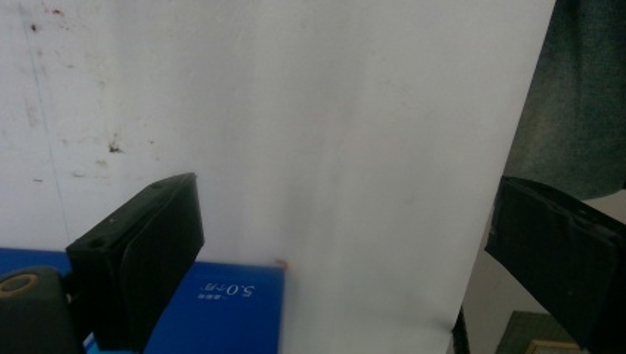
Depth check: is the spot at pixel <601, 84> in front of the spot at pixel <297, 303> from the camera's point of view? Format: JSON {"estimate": false}
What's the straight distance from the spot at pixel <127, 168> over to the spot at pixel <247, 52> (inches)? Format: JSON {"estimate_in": 4.3}
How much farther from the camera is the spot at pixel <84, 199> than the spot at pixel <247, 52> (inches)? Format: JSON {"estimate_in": 1.1}
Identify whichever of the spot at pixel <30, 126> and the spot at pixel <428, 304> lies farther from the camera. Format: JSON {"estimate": "spot at pixel <428, 304>"}
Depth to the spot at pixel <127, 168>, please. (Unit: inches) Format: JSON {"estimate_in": 8.2}
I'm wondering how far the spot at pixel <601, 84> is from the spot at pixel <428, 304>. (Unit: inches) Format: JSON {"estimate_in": 10.1}
